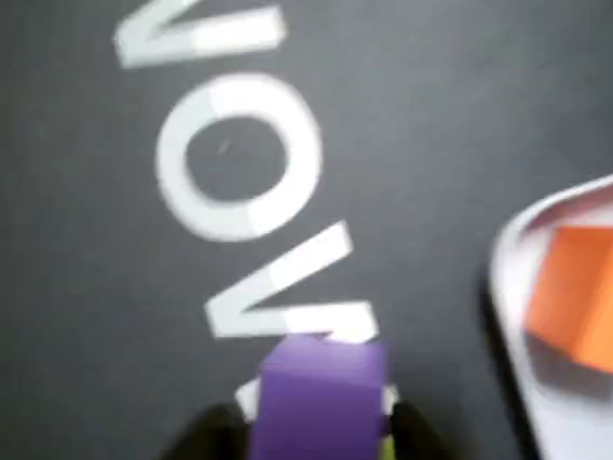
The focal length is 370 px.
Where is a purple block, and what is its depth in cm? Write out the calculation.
Location: (317, 425)
Edge pixels: (258, 413), (380, 426)
Apparent span = √((380 − 258)² + (426 − 413)²) = 123 px
Actual span ≈ 2.2 cm
Depth = focal length × actual span ÷ apparent span = 370 × 2.2 ÷ 123 = 6.6 cm
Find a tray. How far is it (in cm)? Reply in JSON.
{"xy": [612, 434], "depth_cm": 8.9}
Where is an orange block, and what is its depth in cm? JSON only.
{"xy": [610, 305], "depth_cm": 6.3}
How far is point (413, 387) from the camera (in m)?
0.092
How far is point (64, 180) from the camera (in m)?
0.092
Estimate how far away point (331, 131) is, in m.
0.087
